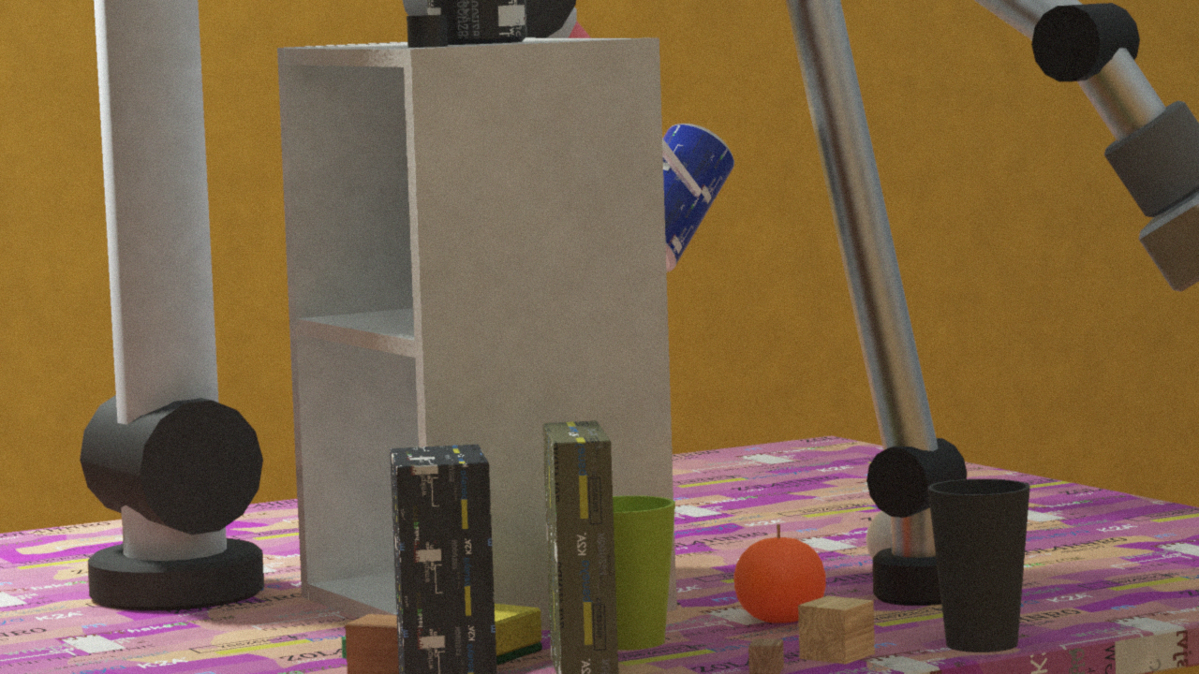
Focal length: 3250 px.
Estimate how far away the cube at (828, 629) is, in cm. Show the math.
Real span: about 5.2 cm
Edge pixels: (799, 629), (873, 629)
Apparent span = 873 - 799 = 74 px
Depth = focal length * real span / apparent span = 3250 * 5.2 / 74 = 228.4 cm
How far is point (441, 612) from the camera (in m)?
2.137
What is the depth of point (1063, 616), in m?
2.386
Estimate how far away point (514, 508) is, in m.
2.381
